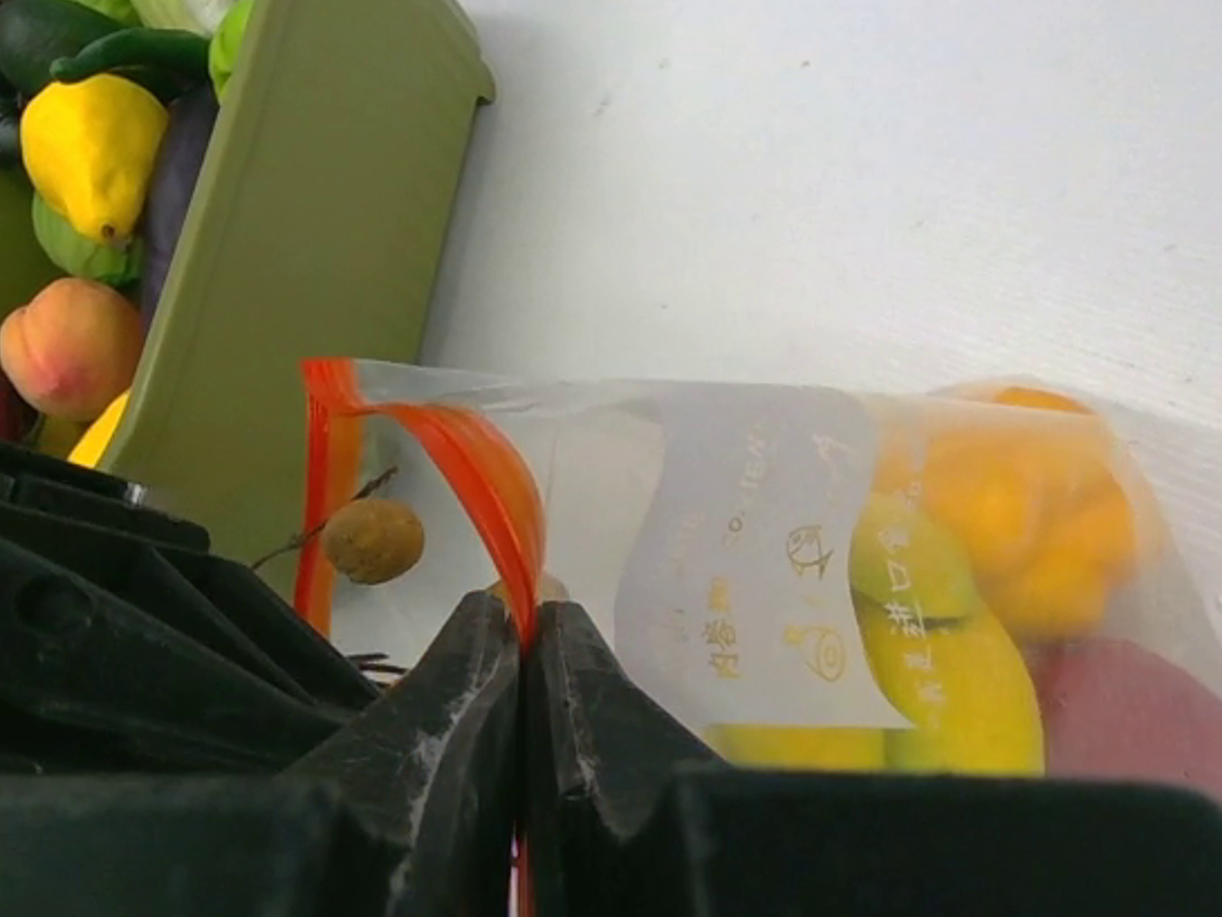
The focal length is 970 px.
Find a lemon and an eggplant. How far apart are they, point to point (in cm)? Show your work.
Lemon: pixel (95, 119), depth ≈ 44.5 cm
Eggplant: pixel (167, 169), depth ≈ 45.2 cm
Difference in the image plane ≈ 3.8 cm
Depth difference = 45.2 - 44.5 = 0.7 cm
Distance = sqrt(difference in the image plane^2 + depth difference^2) = sqrt(3.8^2 + 0.7^2) = 3.9 cm
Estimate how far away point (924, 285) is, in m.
0.373
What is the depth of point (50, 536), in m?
0.157
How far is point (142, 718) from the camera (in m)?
0.142
